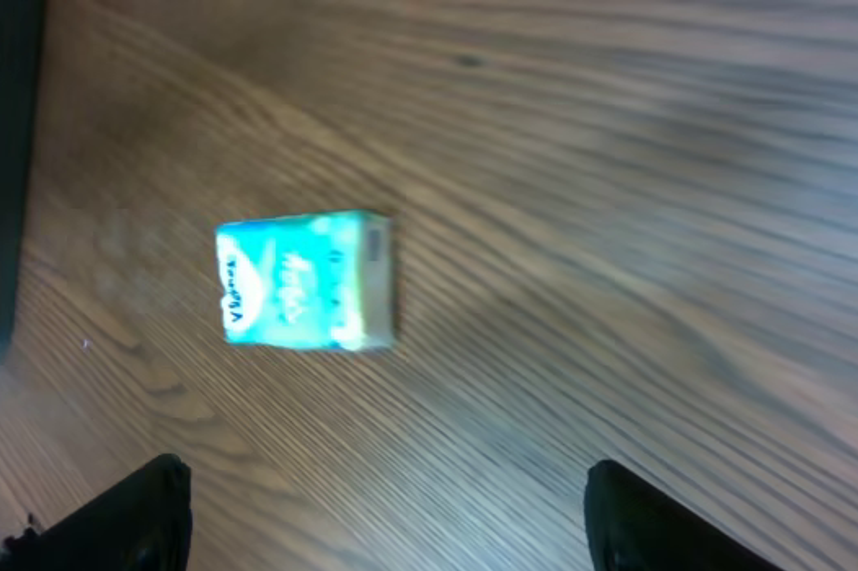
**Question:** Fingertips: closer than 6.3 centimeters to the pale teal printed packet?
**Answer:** nope

